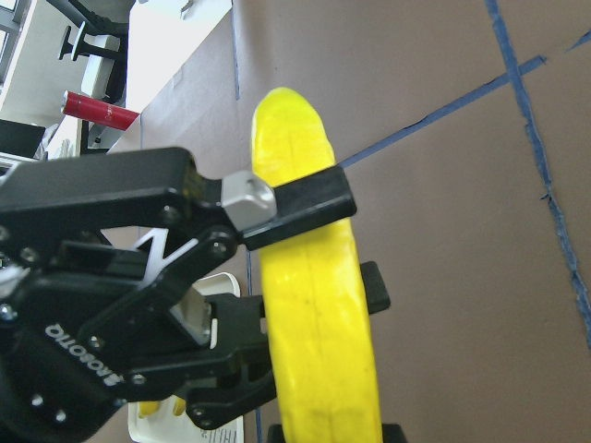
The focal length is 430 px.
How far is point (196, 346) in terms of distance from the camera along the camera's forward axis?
169 mm

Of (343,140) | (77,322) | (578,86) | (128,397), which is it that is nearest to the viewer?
(77,322)

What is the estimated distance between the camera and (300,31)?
0.60m

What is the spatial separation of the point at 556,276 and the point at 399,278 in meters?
0.14

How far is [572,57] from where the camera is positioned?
329 mm

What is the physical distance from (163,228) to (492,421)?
1.056 ft

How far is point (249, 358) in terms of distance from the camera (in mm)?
174

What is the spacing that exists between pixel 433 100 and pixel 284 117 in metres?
0.31

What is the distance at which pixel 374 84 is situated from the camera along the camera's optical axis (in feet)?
1.57

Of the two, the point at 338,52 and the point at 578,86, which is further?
the point at 338,52

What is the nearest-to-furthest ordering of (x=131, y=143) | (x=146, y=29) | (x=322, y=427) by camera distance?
(x=322, y=427) < (x=131, y=143) < (x=146, y=29)

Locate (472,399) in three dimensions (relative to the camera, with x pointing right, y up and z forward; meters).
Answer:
(0.144, -0.147, 0.351)

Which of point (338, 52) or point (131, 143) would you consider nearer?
point (338, 52)

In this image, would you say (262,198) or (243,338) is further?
(243,338)

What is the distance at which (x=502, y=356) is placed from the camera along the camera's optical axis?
337 millimetres

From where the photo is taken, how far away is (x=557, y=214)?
322 millimetres

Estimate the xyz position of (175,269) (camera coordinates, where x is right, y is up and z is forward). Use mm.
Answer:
(-40, -16, 141)

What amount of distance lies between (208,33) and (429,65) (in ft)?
1.77

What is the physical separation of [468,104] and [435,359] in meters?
0.23

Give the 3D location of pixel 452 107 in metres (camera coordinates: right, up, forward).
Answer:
(0.147, 0.106, 0.402)

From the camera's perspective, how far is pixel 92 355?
15.6 cm

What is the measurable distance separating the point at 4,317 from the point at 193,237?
0.07 m

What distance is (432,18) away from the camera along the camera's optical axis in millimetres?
433
